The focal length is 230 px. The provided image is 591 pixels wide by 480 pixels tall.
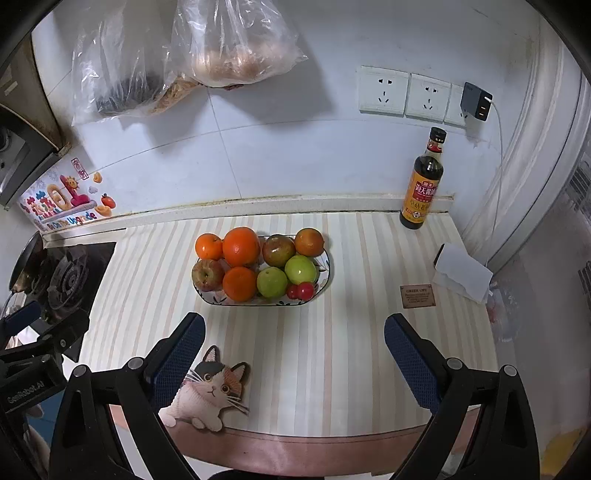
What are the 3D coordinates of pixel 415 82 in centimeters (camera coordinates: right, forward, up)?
(20.8, 27.2, 29.1)

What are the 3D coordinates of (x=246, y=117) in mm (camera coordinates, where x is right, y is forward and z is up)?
(-89, 363, 245)

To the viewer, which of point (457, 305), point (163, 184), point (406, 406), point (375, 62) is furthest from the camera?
point (163, 184)

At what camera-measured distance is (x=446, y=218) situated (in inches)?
19.80

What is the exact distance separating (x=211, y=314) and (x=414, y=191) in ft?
1.574

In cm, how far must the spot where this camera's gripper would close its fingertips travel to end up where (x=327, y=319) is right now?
28.6

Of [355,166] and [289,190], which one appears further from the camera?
[289,190]

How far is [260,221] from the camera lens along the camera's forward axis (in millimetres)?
546

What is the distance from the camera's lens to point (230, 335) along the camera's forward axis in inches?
15.43

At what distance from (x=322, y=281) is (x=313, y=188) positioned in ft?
0.713

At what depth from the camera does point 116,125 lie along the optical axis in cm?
33.0

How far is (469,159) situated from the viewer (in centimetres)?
38.4

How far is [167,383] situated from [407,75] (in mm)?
466

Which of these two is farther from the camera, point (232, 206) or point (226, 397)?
point (232, 206)

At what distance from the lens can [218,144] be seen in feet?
1.345

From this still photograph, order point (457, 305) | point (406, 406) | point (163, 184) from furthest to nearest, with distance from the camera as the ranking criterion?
1. point (163, 184)
2. point (457, 305)
3. point (406, 406)

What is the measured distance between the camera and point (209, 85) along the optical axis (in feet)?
0.801

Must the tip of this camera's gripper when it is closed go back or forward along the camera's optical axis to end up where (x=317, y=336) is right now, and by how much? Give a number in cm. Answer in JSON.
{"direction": "forward", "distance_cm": 25.0}

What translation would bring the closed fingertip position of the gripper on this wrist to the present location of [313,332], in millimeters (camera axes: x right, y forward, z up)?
(33, 255, -106)

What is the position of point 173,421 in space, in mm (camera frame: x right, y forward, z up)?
(-224, 289, -315)

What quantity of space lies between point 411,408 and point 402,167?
18.79 inches

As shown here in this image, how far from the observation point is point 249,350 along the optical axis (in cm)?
37.4

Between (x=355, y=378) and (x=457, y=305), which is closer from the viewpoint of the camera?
(x=355, y=378)

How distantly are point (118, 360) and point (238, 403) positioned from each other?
12.01 inches

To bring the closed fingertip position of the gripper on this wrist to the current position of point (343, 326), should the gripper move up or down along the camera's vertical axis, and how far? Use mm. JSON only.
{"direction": "down", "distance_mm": 98}

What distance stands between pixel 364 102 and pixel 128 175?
1.861ft

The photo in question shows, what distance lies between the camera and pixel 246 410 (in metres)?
0.309
